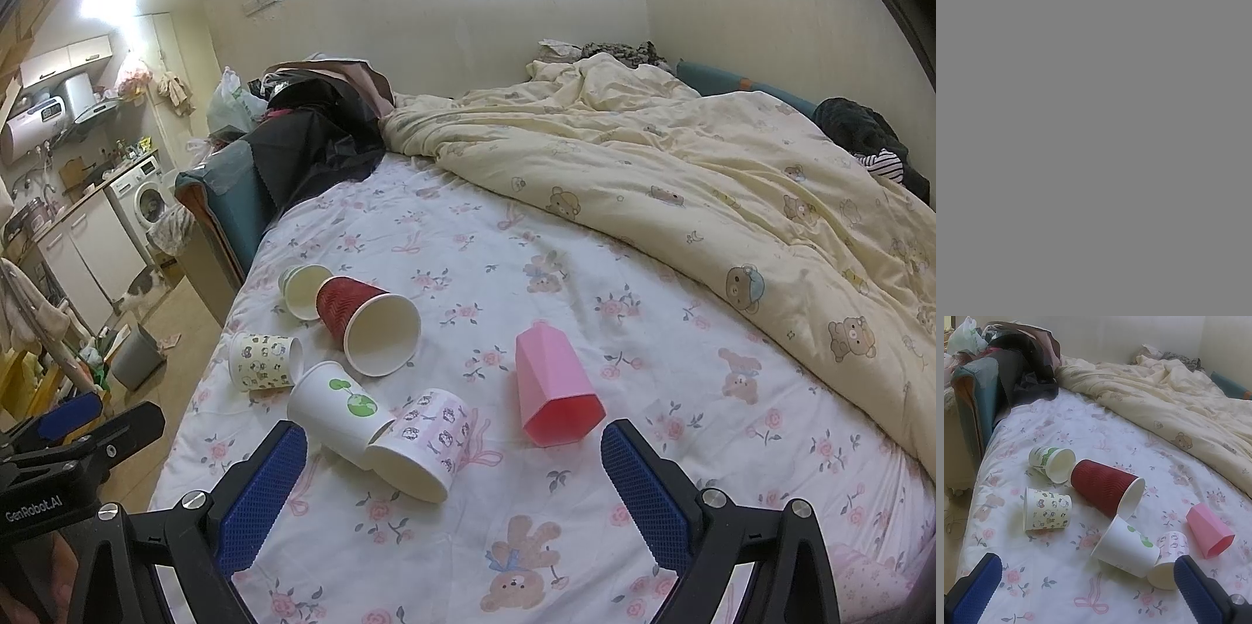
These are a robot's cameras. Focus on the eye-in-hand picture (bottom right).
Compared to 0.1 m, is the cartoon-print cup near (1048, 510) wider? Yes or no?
No.

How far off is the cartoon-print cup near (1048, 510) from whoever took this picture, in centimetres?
Roughly 29.0 cm from the viewpoint.

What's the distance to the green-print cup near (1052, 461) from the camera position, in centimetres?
Around 36.6 cm.

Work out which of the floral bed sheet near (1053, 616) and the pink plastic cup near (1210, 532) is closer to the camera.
The floral bed sheet is nearer the lens.

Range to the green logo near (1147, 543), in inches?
Roughly 10.4 in.

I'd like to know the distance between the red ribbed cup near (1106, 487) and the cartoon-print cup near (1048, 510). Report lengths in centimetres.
About 9.9 cm apart.

